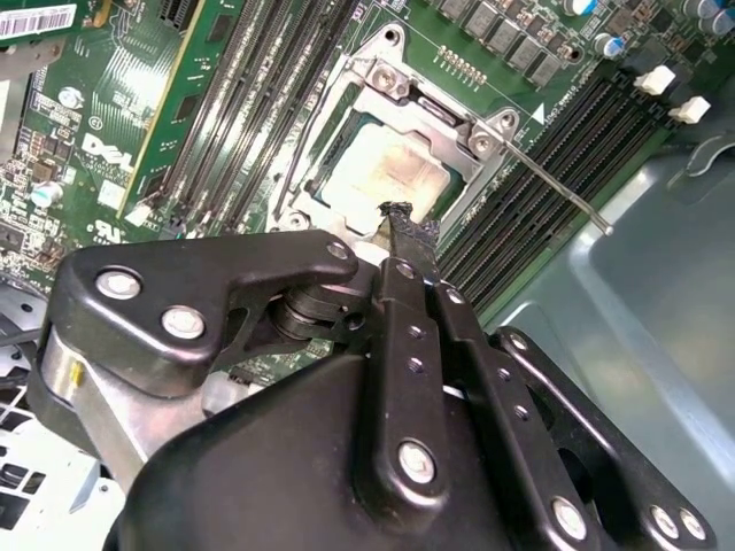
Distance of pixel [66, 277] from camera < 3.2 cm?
no
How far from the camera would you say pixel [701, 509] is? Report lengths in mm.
Roughly 123 mm.
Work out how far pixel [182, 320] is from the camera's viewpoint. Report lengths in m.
The depth is 0.070 m.
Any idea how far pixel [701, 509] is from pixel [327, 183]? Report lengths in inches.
The distance is about 6.3 in.
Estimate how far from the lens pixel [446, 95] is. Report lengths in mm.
It's about 172 mm away.
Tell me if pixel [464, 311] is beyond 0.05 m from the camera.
yes
